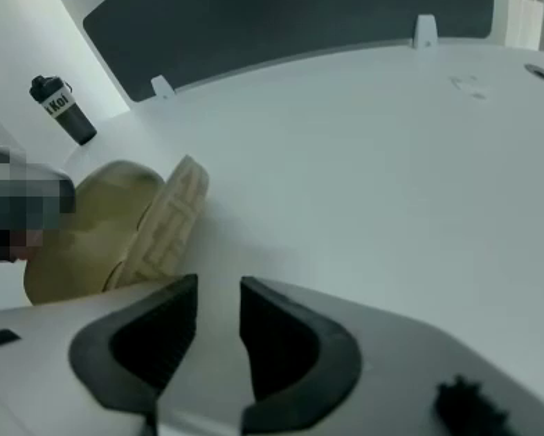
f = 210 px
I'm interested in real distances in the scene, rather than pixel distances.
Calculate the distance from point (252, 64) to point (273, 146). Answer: Approx. 233 mm.
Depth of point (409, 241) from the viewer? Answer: Approx. 148 mm.
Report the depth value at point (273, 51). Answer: Approx. 305 mm.
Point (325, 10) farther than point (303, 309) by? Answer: Approx. 157 mm.
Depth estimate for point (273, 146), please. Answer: Approx. 224 mm.
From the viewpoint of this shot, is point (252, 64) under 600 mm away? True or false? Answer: True.
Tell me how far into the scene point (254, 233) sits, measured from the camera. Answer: Approx. 176 mm.
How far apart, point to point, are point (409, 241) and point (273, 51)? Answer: Approx. 359 mm.
